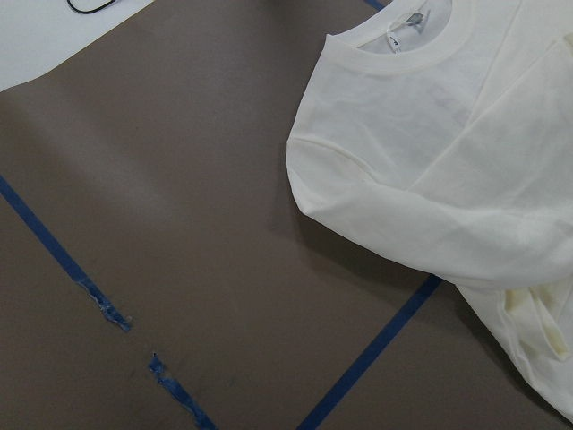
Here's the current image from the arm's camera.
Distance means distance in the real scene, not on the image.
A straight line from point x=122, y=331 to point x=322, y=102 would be 26.7 cm long.
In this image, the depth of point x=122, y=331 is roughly 32.1 cm.
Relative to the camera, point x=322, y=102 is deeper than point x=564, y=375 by 9.4 cm.
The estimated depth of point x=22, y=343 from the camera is 31.8 cm.
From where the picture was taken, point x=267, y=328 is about 32.1 cm away.
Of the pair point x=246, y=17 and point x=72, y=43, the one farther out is point x=72, y=43.
